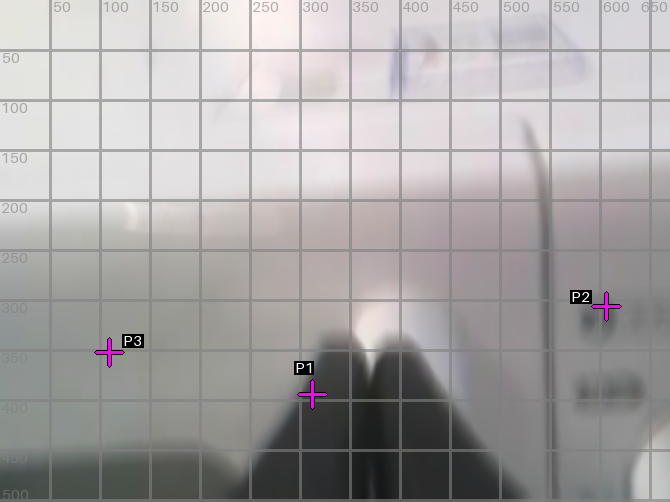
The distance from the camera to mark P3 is 16.8 centimeters.
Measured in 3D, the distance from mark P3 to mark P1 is 7.9 centimeters.
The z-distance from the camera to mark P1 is 10.0 centimeters.
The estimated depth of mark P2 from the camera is 15.7 centimeters.
